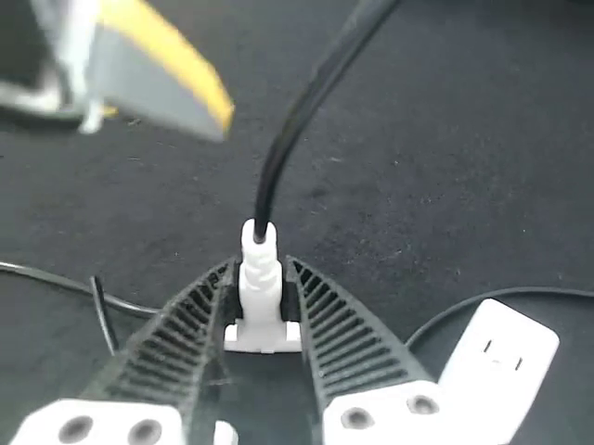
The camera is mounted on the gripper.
Ranking the surface at <379, 126> and the white two-prong plug at <259, 300> by depth, the farther comes out as the surface at <379, 126>.
The z-distance from the camera to the surface at <108, 39> is 10.0 cm.
Comparing the surface at <465, 75> and the surface at <24, 311>, the more distant object is the surface at <465, 75>.
In camera coordinates, the surface at <463, 401> has a depth of 15.7 cm.
The surface at <108, 39> lies at a distance from the white two-prong plug at <259, 300> of about 7.9 cm.
The camera sees the surface at <405, 24> at a depth of 32.7 cm.
From the viewpoint of this photo, the surface at <437, 113> is 26.9 cm away.
